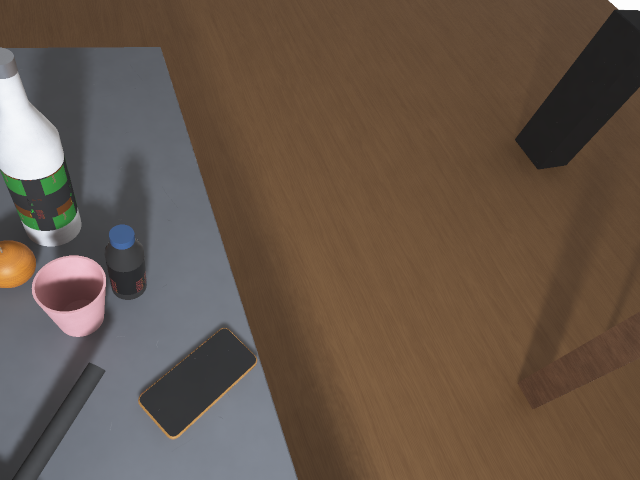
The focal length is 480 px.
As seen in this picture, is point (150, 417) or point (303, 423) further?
point (303, 423)

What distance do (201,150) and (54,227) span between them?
4.877 feet

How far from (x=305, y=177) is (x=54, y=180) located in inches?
62.65

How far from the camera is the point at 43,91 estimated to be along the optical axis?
0.887 meters

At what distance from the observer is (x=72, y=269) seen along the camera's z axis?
24.75 inches

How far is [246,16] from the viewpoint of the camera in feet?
9.172

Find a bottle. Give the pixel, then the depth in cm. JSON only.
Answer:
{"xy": [125, 263], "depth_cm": 62.4}

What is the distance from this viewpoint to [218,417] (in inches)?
25.06

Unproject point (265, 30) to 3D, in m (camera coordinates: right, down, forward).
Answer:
(-0.314, -1.207, 2.761)

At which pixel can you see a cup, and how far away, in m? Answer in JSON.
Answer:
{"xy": [72, 293], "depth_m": 0.661}

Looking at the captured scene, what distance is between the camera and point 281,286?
1822 mm

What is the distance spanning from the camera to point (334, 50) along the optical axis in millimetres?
2816

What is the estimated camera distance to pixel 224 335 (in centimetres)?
69.5

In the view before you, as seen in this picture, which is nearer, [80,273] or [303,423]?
[80,273]

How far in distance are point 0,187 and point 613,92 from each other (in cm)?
246.8

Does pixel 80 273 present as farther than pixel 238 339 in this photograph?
No

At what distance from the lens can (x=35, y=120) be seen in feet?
1.847

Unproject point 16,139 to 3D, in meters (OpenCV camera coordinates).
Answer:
(-0.353, -0.117, 0.557)

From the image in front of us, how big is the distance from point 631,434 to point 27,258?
6.879 feet
